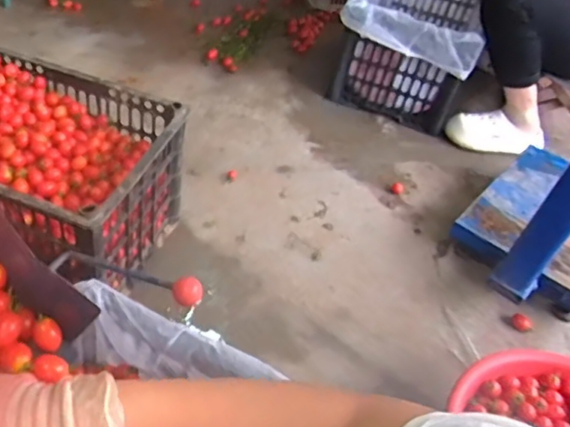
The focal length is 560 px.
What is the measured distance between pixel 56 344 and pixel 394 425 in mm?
296

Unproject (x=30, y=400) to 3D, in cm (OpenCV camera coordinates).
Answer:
(-16.2, 11.9, 34.0)

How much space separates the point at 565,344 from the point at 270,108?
0.849 meters

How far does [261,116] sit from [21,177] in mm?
721

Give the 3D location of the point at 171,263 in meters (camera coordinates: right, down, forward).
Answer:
(-0.225, 0.098, 1.087)

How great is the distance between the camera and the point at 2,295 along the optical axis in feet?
1.558

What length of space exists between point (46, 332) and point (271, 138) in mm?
979

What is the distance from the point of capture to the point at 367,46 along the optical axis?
149.0 cm

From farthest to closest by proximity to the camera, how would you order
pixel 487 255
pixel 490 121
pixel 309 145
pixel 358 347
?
pixel 490 121, pixel 309 145, pixel 487 255, pixel 358 347

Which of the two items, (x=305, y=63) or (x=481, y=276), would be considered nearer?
(x=481, y=276)

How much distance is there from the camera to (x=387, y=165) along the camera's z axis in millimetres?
1414

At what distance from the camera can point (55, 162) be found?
922mm

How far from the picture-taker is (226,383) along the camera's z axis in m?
0.398

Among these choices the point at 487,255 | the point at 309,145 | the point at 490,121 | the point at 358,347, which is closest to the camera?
the point at 358,347

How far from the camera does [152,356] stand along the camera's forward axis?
695mm

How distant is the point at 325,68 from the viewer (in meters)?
1.569

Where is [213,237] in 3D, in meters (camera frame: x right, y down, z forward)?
(-0.150, 0.050, 1.153)

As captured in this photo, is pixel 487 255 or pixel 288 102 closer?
pixel 487 255

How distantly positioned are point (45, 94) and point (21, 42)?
661mm

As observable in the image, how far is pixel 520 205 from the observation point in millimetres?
1276

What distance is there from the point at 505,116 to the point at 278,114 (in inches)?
22.44

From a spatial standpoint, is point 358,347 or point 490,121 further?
point 490,121

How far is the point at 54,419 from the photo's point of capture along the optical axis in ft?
1.102
